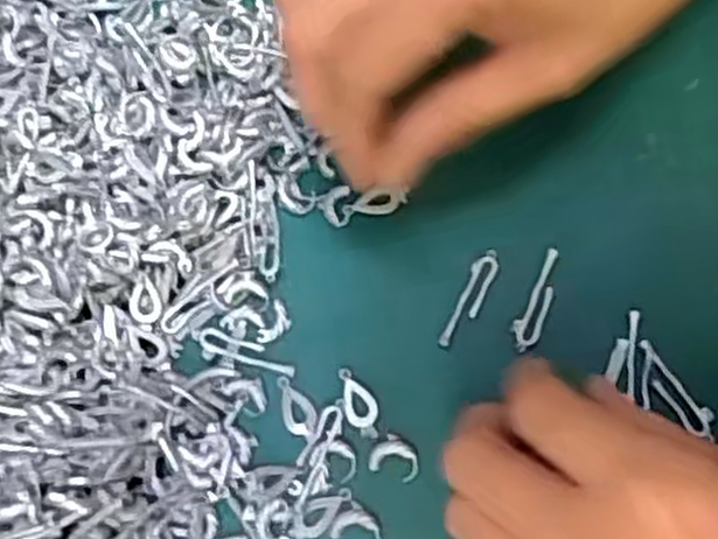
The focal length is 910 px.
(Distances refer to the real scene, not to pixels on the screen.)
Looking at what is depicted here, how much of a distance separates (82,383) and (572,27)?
0.173 meters

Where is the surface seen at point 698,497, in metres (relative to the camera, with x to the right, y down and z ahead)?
(0.072, 0.049, 0.194)

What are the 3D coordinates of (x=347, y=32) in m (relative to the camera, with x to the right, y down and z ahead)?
(-0.003, -0.059, 0.222)

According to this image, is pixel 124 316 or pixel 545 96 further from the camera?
pixel 124 316

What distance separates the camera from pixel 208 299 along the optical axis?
0.285 meters

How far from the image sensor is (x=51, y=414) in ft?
0.878

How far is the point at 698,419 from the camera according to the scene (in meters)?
0.267

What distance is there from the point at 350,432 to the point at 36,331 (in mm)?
99

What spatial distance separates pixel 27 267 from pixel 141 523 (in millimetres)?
81

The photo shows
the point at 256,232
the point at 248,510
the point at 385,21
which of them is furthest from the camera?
the point at 256,232

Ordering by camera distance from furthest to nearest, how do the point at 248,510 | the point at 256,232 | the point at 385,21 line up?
the point at 256,232 > the point at 248,510 > the point at 385,21

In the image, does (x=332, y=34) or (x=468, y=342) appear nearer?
(x=332, y=34)

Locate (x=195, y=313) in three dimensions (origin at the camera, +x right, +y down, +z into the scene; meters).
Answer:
(-0.051, 0.014, 0.285)

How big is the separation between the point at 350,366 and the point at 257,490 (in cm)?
4.6

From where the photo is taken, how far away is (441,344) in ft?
0.919

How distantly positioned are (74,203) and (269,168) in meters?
0.063

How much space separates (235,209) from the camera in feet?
0.965

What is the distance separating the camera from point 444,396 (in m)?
0.276

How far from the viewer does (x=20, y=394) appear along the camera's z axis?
0.872ft

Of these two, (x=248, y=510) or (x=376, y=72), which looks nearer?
(x=376, y=72)

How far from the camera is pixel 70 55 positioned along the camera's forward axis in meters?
0.304

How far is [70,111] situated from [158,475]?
0.121 meters

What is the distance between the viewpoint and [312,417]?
0.275 m
